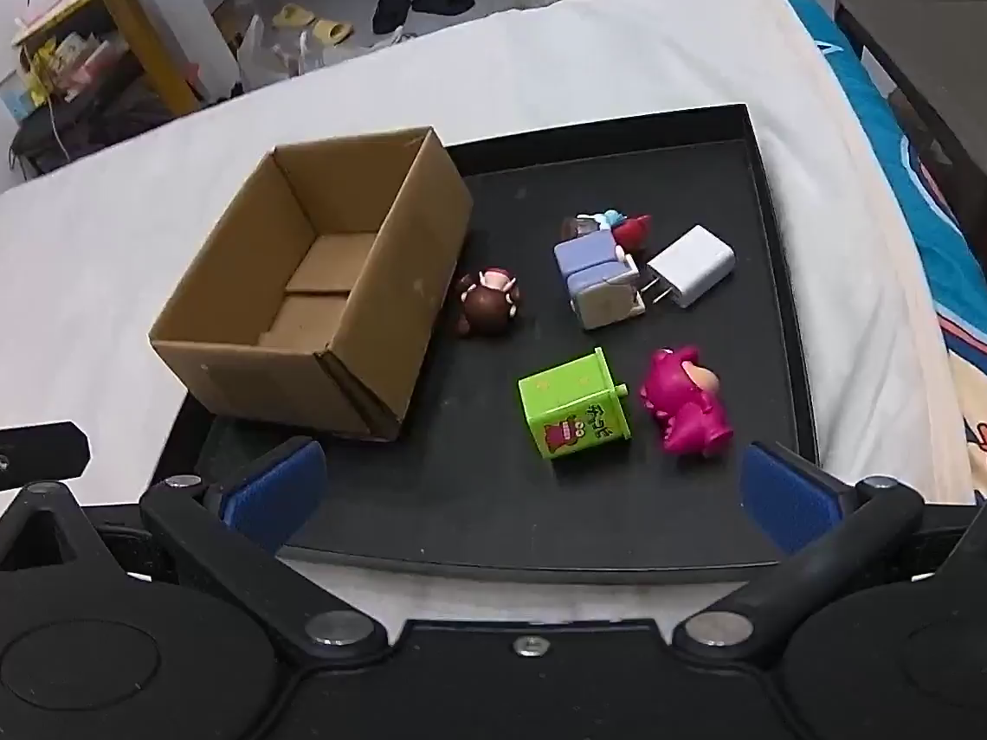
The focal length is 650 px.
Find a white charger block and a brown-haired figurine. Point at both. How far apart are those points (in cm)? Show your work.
White charger block: at (697, 260), depth ≈ 41.4 cm
Brown-haired figurine: at (491, 296), depth ≈ 42.9 cm
Difference in the image plane ≈ 13.7 cm
Depth difference = 42.9 - 41.4 = 1.5 cm
Total distance = sqrt(difference in the image plane^2 + depth difference^2) = sqrt(13.7^2 + 1.5^2) = 13.8 cm
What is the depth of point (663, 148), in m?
0.524
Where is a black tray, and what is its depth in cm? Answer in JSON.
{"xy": [461, 495], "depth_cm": 37.0}
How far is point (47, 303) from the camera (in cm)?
68.0
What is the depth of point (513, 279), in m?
0.446
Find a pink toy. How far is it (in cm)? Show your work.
Position in the image: (678, 389)
Opposite edges: (651, 411), (717, 393)
Size in the image = sqrt((717 - 651)^2 + (411 - 393)^2) = 68 px
Actual size ≈ 3.8 cm
Distance from the camera = focal length * actual size / size in the image = 650 * 3.8 / 68 = 36.3 cm
